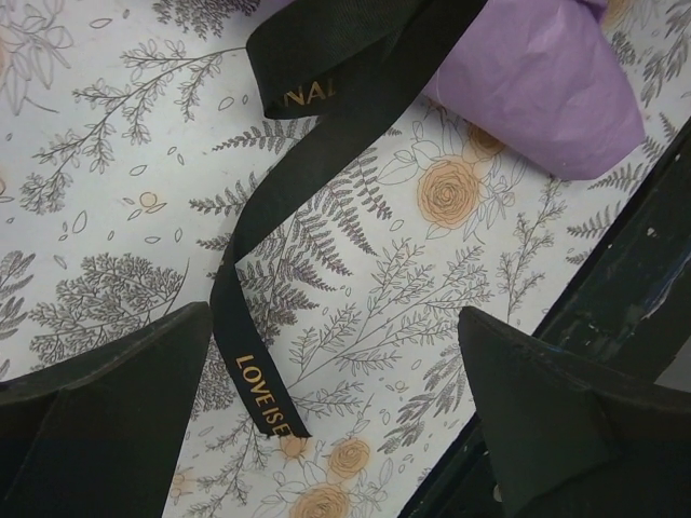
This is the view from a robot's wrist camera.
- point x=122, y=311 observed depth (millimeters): 209
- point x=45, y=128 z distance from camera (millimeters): 182
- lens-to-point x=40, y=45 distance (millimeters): 175
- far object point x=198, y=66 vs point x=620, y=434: point x=198, y=66
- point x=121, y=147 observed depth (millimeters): 192
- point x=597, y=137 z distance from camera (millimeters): 219
